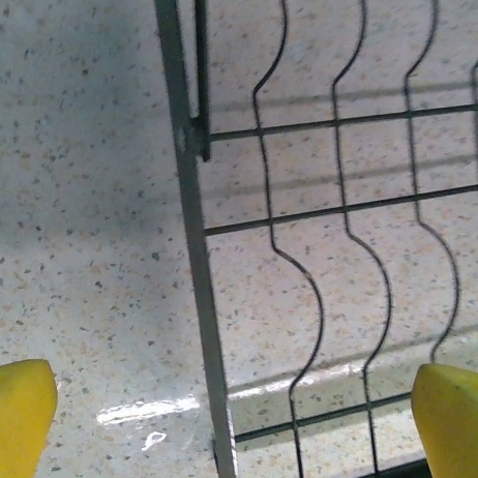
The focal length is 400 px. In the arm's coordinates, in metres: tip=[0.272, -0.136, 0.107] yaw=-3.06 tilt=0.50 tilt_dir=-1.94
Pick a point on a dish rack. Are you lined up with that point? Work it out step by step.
Dish rack: at (409, 115)
Spot straight below the gripper: (185, 306)
Gap right in the picture ≈ 0.114 m
Gap up in the picture ≈ 0.093 m
Picture right, in the arm's axes = (cos(yaw), sin(yaw)) = (cos(-3.06), sin(-3.06)) = (-0.997, -0.082)
Picture up, in the arm's axes = (-sin(yaw), cos(yaw)) = (0.082, -0.997)
Move = gap right · picture right + gap up · picture up = 0.114 · (-0.997, -0.082) + 0.093 · (0.082, -0.997) = (-0.106, -0.102) m
New position = tip + move = (0.272, -0.136) + (-0.106, -0.102) = (0.166, -0.238) m
Distance to move = √((-0.106)² + (-0.102)²) = 0.147 m
Lined up (within 0.02 m)? 0.147 ≥ 0.02, so no
